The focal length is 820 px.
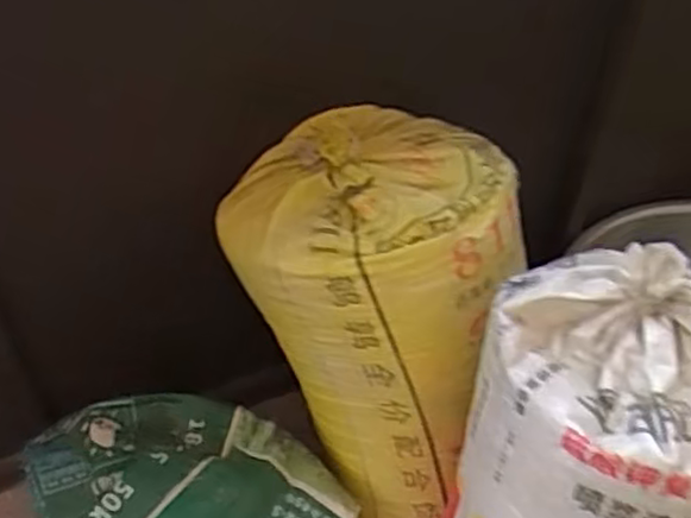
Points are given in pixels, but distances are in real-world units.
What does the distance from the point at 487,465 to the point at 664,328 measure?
0.245m

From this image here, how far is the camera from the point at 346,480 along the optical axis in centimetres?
123.2

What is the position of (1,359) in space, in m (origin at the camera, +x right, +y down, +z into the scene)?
(-0.516, 0.152, 1.174)

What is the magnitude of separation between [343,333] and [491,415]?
0.757 feet

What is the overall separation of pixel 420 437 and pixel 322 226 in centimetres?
33.6

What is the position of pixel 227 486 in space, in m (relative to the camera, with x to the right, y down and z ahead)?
(-0.171, 0.331, 1.145)

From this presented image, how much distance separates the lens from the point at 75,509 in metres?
1.098

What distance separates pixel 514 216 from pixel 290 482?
500 millimetres

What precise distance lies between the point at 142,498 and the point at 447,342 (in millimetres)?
479

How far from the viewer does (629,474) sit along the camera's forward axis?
0.818 m

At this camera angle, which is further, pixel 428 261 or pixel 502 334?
pixel 428 261

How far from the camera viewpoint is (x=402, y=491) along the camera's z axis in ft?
3.956

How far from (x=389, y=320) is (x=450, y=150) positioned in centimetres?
26.0

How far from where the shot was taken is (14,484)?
4.418 feet

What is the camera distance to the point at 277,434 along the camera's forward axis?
1.229 meters

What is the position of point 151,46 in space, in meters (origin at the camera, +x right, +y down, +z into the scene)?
(-0.290, -0.311, 1.217)

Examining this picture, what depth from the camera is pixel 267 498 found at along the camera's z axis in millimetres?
1155

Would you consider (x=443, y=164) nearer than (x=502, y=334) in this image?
No

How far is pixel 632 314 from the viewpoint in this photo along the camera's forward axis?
925 mm

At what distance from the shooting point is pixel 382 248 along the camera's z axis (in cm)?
105.2
